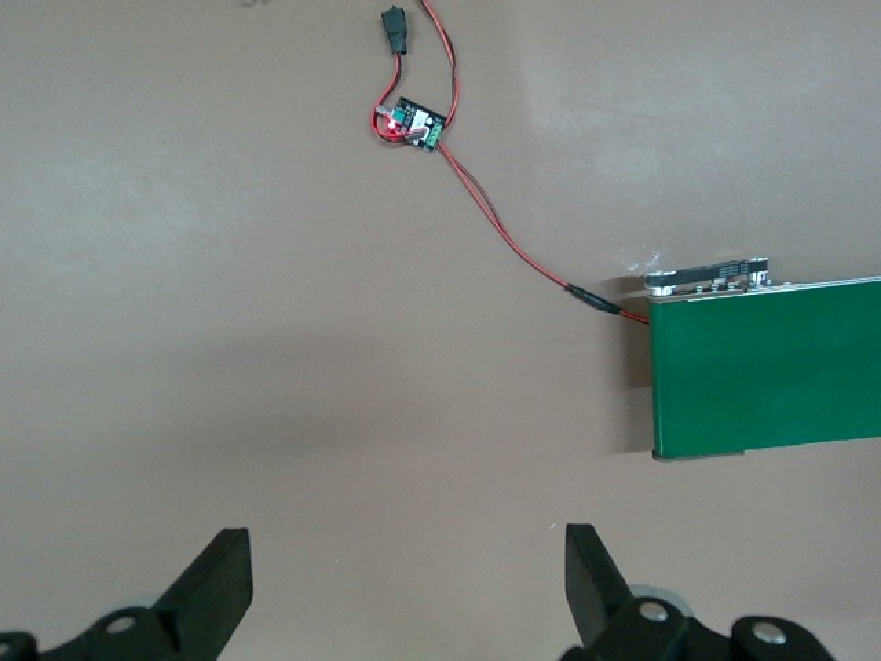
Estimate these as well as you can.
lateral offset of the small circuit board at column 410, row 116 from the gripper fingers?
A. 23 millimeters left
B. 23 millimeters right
A. 23 millimeters left
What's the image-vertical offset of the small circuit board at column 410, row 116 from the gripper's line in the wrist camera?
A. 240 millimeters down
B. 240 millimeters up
B. 240 millimeters up
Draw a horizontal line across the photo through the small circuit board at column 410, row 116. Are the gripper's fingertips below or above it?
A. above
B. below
B. below
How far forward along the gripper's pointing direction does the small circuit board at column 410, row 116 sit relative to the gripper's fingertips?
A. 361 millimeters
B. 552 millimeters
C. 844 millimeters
A. 361 millimeters
